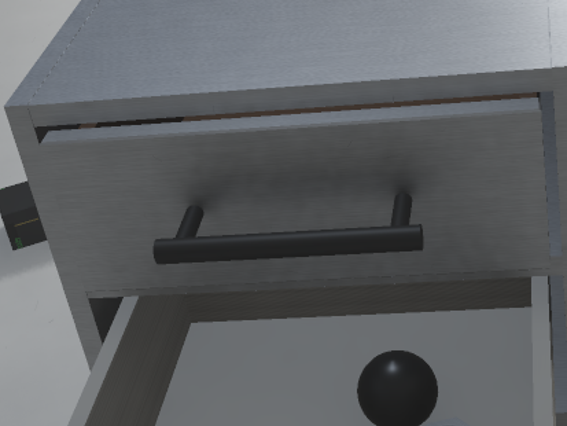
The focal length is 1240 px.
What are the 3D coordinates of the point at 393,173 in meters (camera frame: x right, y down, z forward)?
(0.047, -0.017, 0.533)

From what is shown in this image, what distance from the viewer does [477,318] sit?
0.677 metres

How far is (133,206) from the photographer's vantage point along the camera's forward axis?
56.3cm

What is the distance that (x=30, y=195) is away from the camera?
1.037 m

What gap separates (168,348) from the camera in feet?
2.218

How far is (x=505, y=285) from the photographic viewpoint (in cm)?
67.2

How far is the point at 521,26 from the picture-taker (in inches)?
21.49

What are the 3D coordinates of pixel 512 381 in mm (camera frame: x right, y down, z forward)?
(117, 86, 627)

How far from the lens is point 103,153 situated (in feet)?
1.805

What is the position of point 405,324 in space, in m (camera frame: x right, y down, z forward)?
(0.067, 0.062, 0.683)

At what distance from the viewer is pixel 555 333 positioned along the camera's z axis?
0.659 metres

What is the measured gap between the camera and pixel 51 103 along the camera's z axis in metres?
0.555

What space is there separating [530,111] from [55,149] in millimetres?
206
